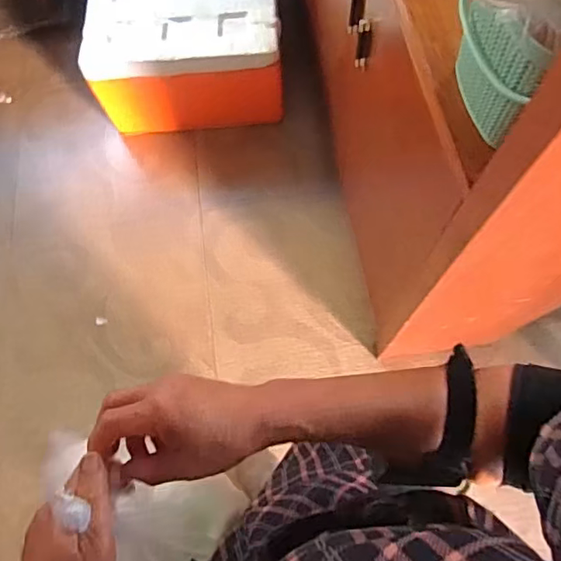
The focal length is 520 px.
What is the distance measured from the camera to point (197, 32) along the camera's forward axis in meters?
1.311

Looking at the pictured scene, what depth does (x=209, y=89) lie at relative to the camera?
1500 millimetres

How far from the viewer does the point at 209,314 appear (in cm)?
144.8

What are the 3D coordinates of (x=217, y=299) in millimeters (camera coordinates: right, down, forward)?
(-177, 45, 1456)

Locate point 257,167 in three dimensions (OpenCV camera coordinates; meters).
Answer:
(-0.073, -0.354, 1.591)

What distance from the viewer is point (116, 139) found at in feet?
5.341

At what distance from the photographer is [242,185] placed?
5.225 ft

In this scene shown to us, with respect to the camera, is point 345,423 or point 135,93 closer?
point 345,423

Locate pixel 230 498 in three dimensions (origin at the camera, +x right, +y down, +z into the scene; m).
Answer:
(-0.055, 0.228, 0.595)

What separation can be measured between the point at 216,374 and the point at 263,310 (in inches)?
8.12

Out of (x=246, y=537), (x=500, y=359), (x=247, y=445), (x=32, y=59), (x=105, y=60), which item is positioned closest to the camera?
(x=247, y=445)

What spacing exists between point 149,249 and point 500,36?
122.5 centimetres

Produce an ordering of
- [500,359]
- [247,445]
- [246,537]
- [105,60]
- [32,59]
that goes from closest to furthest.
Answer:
[247,445]
[246,537]
[105,60]
[500,359]
[32,59]

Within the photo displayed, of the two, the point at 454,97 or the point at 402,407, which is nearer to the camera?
the point at 402,407

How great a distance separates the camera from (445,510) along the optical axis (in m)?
0.429

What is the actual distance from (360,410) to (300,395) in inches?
1.71

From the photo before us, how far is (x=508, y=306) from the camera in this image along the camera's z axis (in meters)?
0.985

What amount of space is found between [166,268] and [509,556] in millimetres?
1348

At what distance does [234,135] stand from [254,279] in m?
0.457

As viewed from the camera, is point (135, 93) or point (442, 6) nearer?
point (442, 6)

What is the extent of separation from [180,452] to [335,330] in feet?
3.493

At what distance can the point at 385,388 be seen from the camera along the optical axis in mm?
403

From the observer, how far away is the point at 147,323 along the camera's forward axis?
1.459 metres
